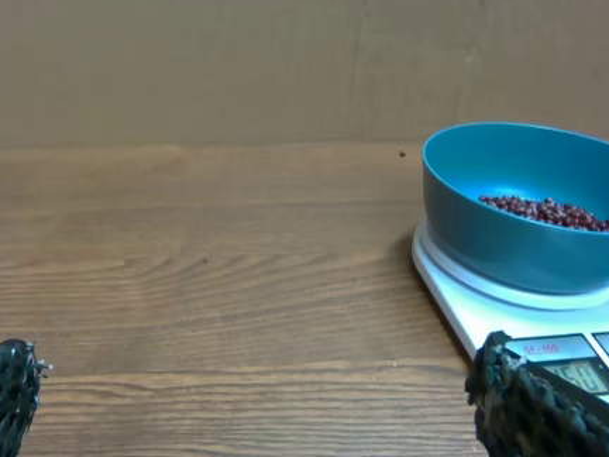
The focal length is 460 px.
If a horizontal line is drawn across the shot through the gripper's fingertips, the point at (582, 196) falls above it.
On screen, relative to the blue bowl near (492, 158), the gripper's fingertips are lower.
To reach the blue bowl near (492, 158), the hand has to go right.
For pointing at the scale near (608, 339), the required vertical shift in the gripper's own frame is down.
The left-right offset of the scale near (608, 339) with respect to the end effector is 22.4 cm right.
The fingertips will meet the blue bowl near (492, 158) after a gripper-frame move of 20.2 cm right, 6.7 cm down and 30.6 cm forward.
